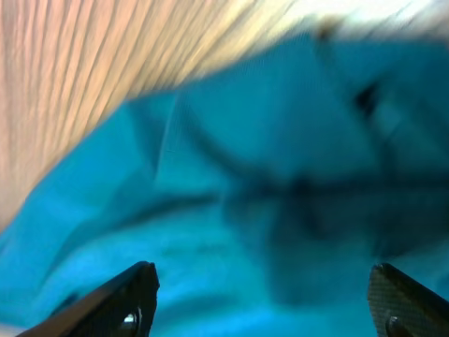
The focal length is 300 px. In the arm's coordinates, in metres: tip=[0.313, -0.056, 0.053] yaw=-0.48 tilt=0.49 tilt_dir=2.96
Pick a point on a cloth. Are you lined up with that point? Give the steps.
Cloth: at (315, 165)
Spot straight below the gripper: (317, 186)
Error right in the image ~ -0.003 m
Error up in the image ~ 0.010 m
Image right, in the arm's axes = (cos(yaw), sin(yaw)) = (cos(-0.48), sin(-0.48)) = (0.887, -0.462)
Image up, in the arm's axes = (-sin(yaw), cos(yaw)) = (0.462, 0.887)
Move = error right * image right + error up * image up = -0.003 * (0.887, -0.462) + 0.010 * (0.462, 0.887) = (0.002, 0.010) m
Target = tip + move = (0.313, -0.056) + (0.002, 0.010) = (0.315, -0.046) m
Length of the move = sqrt(0.002**2 + 0.010**2) = 0.010 m
Lined up (within 0.02 m)? 0.010 < 0.02, so yes
